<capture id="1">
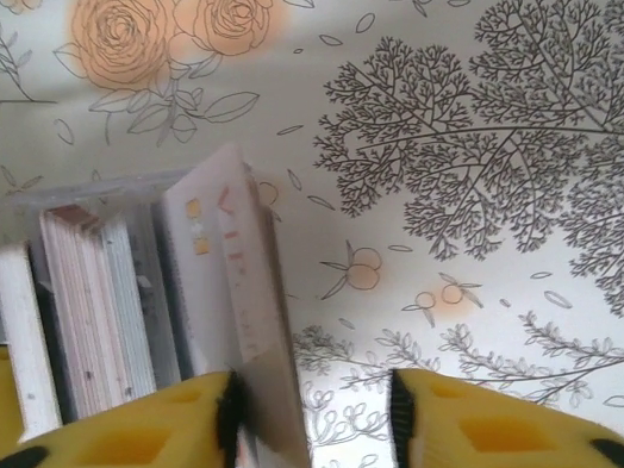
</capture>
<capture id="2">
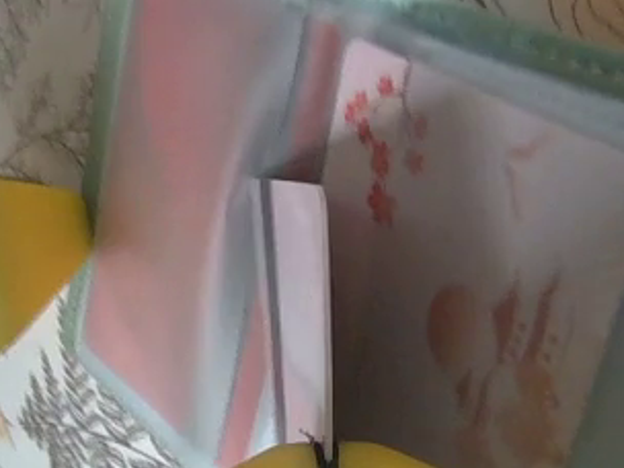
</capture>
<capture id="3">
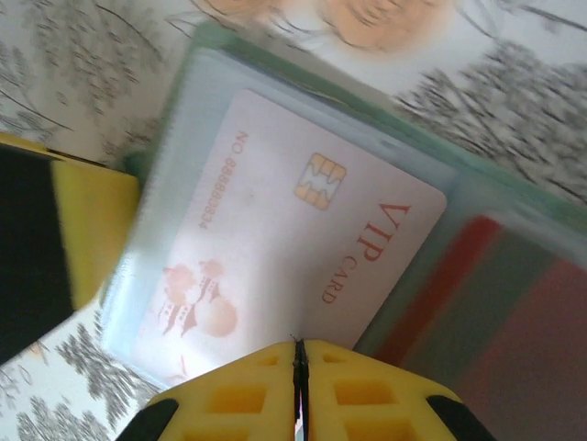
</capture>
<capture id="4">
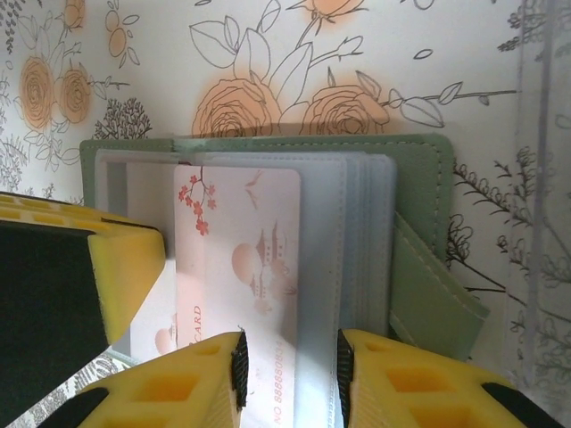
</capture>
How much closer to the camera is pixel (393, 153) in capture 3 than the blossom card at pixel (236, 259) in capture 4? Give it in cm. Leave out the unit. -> 2.4
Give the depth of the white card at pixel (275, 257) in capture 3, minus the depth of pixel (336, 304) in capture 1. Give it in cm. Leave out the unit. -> -6.9
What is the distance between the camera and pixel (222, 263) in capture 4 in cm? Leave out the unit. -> 11.2
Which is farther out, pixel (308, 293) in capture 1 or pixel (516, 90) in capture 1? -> pixel (308, 293) in capture 1
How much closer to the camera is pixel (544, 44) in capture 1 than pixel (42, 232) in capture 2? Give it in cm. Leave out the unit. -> 2.2
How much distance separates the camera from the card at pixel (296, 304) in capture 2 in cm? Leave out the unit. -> 12.0
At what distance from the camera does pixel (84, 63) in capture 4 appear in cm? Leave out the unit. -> 16.7
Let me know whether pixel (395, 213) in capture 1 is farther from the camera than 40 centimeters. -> no
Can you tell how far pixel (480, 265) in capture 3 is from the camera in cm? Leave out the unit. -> 8.2
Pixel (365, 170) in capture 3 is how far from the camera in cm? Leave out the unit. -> 8.6
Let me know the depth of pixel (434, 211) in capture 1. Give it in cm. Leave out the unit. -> 15.3
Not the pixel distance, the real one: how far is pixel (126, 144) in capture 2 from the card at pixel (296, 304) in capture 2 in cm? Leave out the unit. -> 6.4
